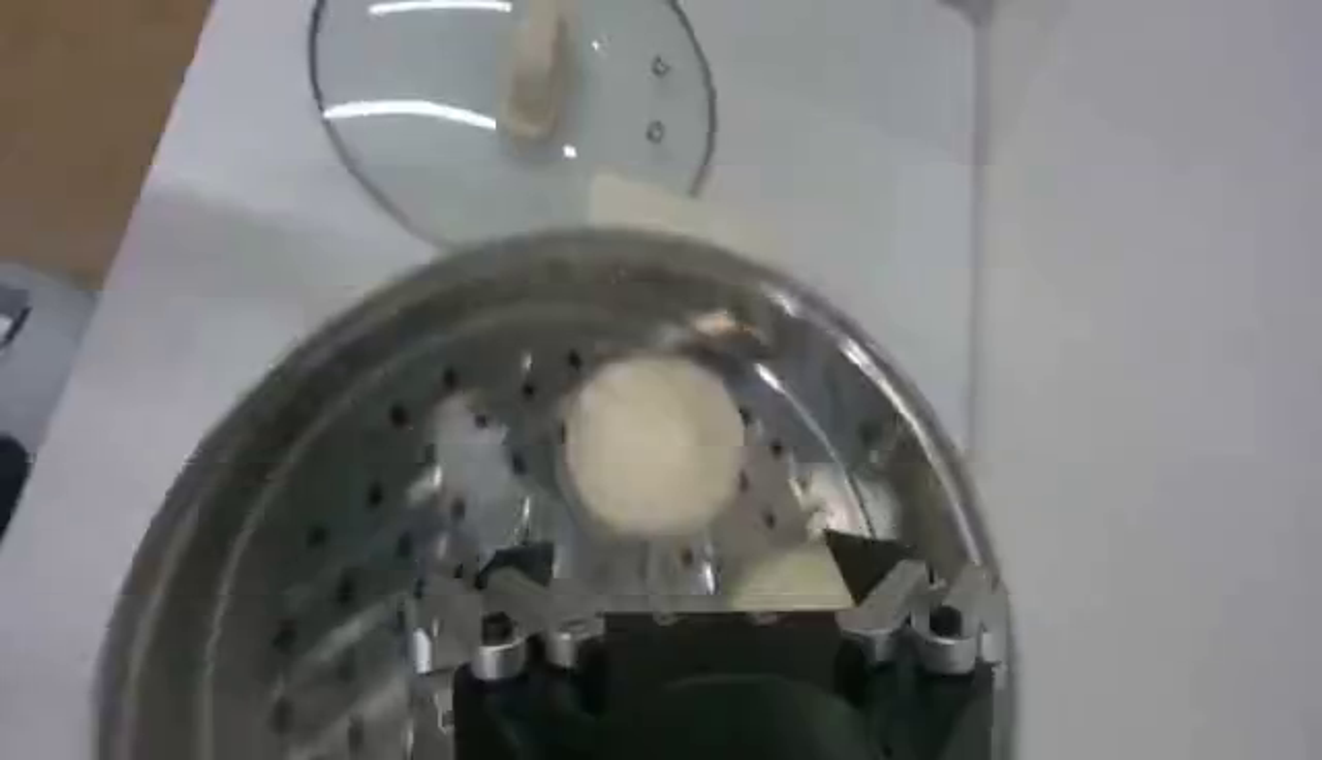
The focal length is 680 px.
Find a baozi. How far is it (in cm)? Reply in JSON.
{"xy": [651, 438], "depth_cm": 25.1}
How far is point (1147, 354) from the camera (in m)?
0.43
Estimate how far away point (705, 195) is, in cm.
51.2
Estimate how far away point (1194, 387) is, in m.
0.40
